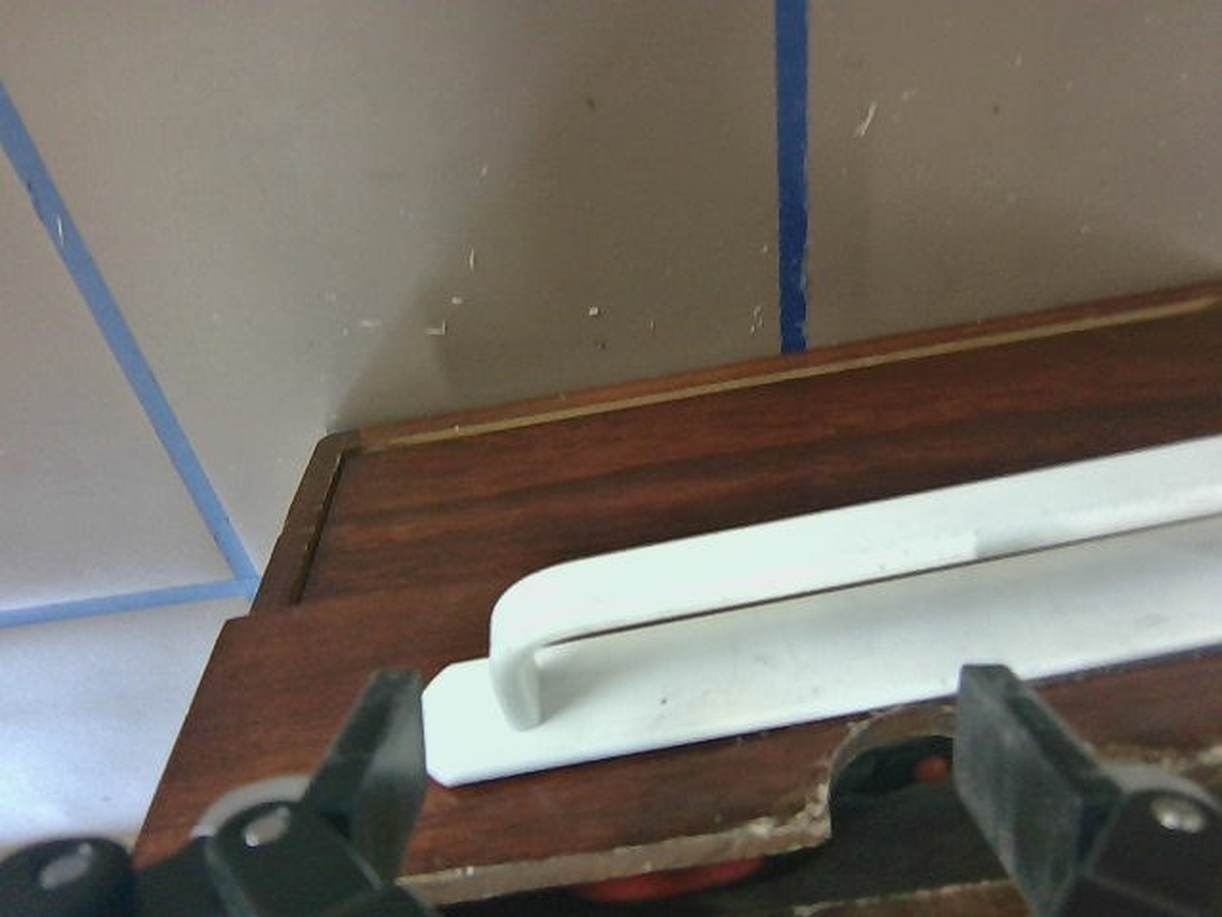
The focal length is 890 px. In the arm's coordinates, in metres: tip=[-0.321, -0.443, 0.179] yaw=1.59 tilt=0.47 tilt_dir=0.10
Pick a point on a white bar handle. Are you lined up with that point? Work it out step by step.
White bar handle: at (1114, 495)
Going straight down, the gripper lands at: (645, 234)
Gap right in the image ≈ 0.080 m
Gap up in the image ≈ 0.018 m (as if seen from straight overhead; perspective puts the point's pixel below the landing spot)
Image right, in the arm's axes = (cos(yaw), sin(yaw)) = (cos(1.59), sin(1.59)) = (-0.019, 1.000)
Image up, in the arm's axes = (-sin(yaw), cos(yaw)) = (-1.000, -0.019)
Move = gap right * image right + gap up * image up = 0.080 * (-0.019, 1.000) + 0.018 * (-1.000, -0.019) = (-0.020, 0.080) m
New position = tip + move = (-0.321, -0.443) + (-0.020, 0.080) = (-0.341, -0.363) m
Distance to move = sqrt((-0.020)^2 + 0.080^2) = 0.082 m
Lined up (within 0.02 m)? 0.082 >= 0.02, so no
